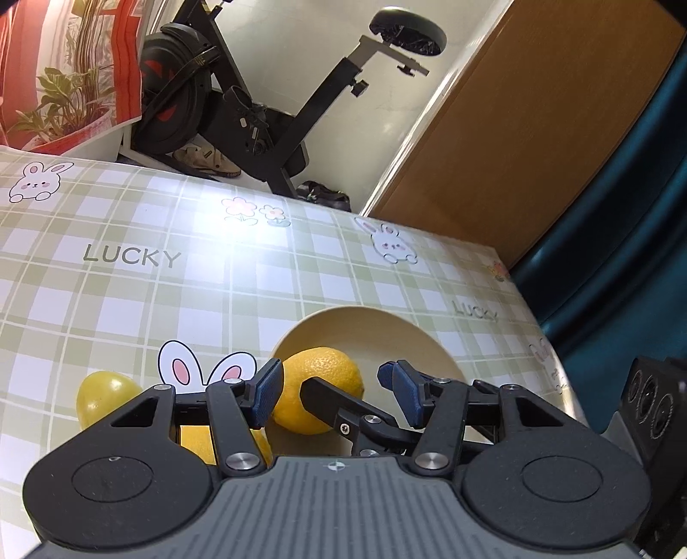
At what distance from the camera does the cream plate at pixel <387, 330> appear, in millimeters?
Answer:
284
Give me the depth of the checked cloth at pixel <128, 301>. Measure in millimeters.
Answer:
211
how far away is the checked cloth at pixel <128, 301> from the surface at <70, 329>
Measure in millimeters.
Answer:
54
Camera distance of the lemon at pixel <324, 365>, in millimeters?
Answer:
189
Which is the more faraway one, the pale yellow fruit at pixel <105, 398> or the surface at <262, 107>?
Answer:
surface at <262, 107>
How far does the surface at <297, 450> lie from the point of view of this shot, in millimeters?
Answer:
189
